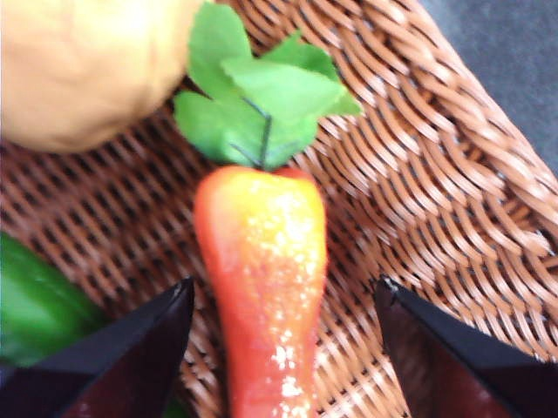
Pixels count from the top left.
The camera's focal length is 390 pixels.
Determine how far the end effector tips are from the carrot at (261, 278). about 2.2 cm
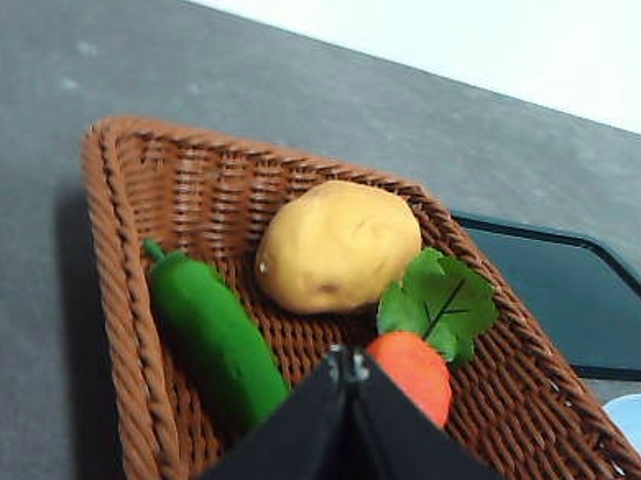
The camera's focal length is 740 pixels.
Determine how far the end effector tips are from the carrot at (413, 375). about 16.5 cm
